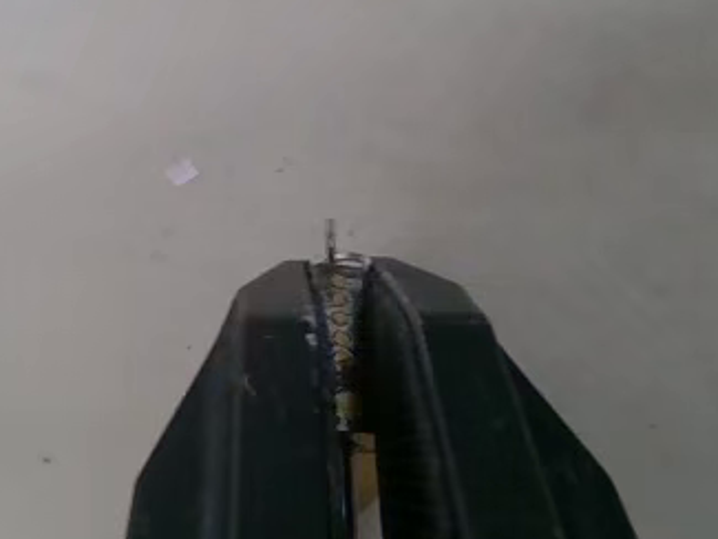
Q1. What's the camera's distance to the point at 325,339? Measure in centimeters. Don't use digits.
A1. Eight centimetres.

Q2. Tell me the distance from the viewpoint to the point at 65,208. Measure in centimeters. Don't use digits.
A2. Fifteen centimetres.

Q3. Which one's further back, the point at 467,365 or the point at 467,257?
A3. The point at 467,257.

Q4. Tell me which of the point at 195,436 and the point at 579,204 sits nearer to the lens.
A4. The point at 195,436.

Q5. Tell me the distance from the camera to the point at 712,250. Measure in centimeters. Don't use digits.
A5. Thirteen centimetres.

